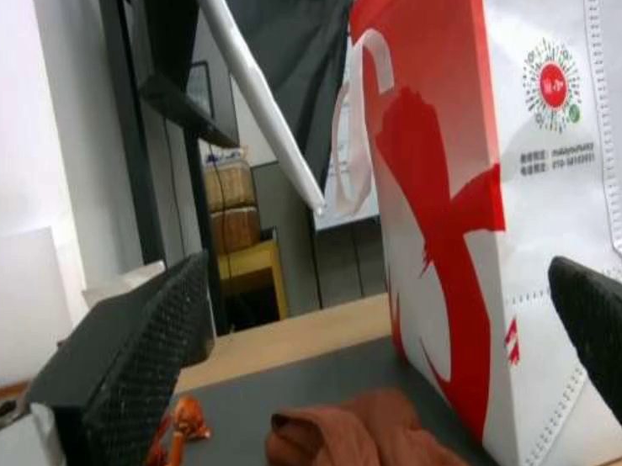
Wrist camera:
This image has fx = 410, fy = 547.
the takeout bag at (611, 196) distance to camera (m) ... 0.249
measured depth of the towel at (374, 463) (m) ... 0.275
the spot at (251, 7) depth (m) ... 1.034
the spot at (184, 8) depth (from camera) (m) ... 1.087
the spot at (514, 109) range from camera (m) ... 0.238
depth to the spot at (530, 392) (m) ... 0.240
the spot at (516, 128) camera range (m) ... 0.238
